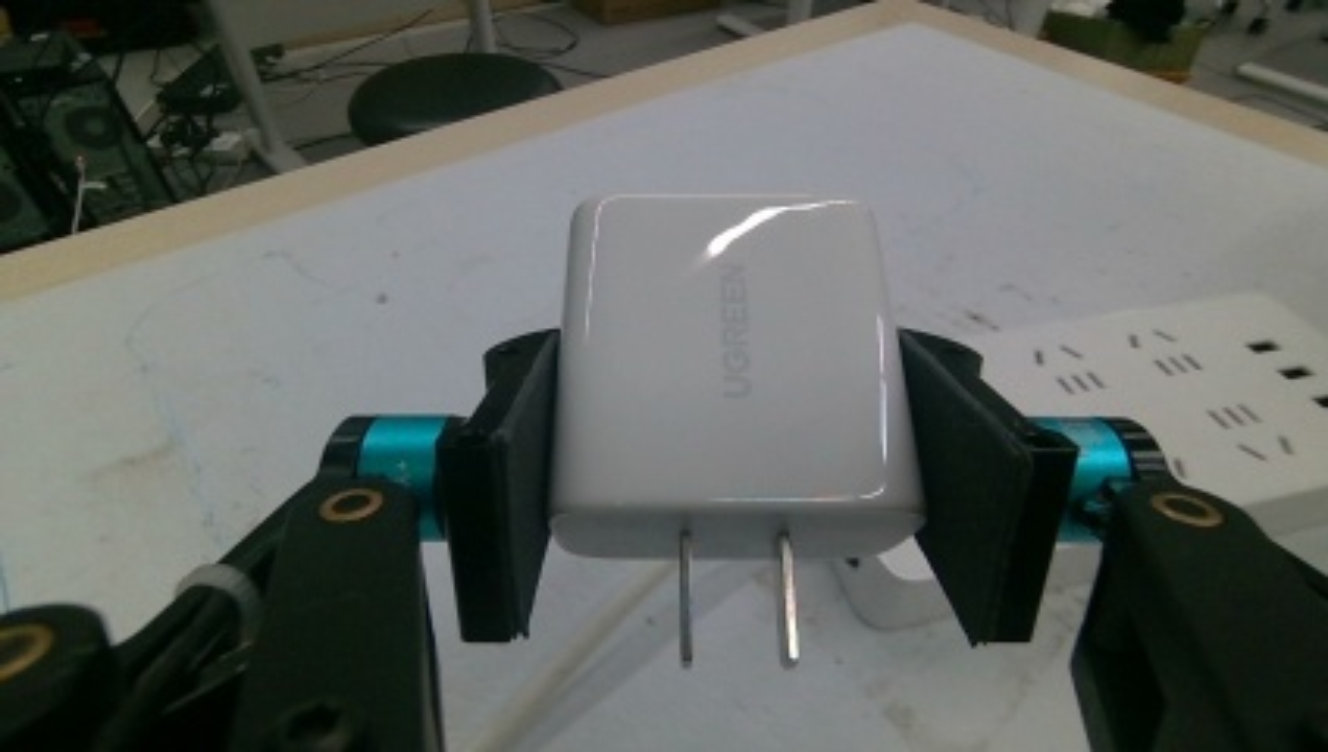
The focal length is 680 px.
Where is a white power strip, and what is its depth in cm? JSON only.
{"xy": [1210, 368], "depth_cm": 24.6}
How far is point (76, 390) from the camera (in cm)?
25.8
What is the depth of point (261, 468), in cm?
23.6
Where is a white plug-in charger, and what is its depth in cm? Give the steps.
Location: (734, 455)
Edge pixels: (559, 396), (906, 396)
Apparent size = 906 - 559 = 347 px
Real size ≈ 4.8 cm
Depth = focal length · real size / apparent size = 680 · 4.8 / 347 = 9.4 cm
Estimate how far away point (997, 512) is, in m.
0.07
